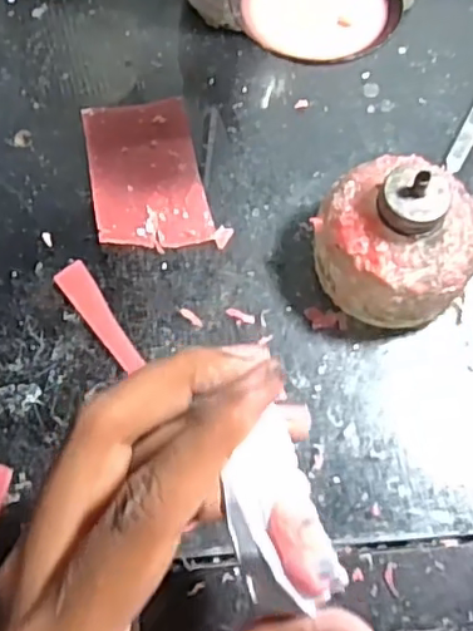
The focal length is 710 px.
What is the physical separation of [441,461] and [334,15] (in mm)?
199

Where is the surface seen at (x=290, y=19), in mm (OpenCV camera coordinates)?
(23, -124, 281)

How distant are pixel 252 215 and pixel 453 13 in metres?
0.194

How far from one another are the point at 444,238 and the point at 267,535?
0.526 ft

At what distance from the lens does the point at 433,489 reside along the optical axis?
0.321 m

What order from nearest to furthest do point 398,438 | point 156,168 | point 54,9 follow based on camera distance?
point 398,438
point 156,168
point 54,9

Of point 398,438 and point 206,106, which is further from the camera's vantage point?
point 206,106

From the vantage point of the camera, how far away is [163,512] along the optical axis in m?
0.192

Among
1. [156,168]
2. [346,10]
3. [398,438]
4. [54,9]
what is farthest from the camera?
[54,9]

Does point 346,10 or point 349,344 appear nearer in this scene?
point 346,10

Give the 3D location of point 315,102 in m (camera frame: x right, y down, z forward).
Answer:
(0.045, -0.122, 0.390)

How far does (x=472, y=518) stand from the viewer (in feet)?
1.048

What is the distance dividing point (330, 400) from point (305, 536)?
135 millimetres

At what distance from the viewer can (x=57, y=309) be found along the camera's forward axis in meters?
0.347

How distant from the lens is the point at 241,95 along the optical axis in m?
0.390

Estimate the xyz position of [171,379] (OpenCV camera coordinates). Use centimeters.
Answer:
(-1.9, 1.8, 21.7)

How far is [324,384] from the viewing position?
336mm

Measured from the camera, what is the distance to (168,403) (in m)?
0.217

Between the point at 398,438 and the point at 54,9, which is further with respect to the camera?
the point at 54,9

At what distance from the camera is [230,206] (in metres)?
0.367

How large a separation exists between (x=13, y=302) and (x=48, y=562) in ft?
0.549

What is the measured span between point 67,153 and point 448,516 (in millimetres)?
256

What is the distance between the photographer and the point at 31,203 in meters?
0.365
